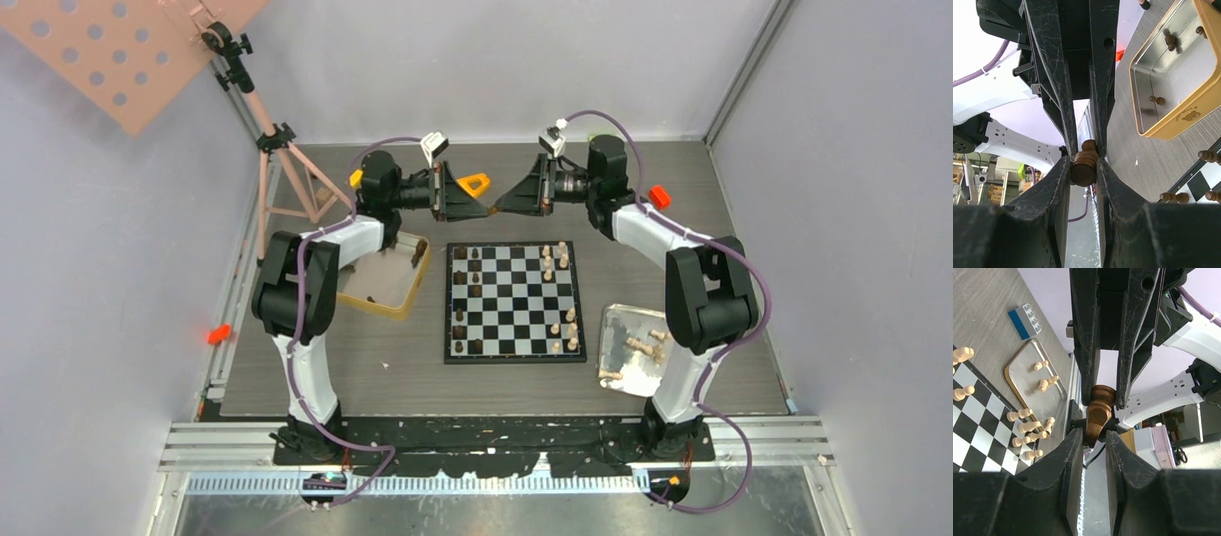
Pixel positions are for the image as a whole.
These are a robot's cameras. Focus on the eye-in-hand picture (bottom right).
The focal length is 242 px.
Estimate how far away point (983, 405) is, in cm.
35.1
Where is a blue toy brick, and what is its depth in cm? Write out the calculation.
Position in the image: (1025, 321)
Edge pixels: (1015, 327), (1036, 316)
Apparent span = sqrt((1036 - 1015)^2 + (327 - 316)^2) = 24 px
Real span: about 5.1 cm
Distance = focal length * real span / apparent span = 242 * 5.1 / 24 = 51.4 cm
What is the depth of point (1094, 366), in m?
0.155
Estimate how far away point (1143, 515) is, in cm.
4.6
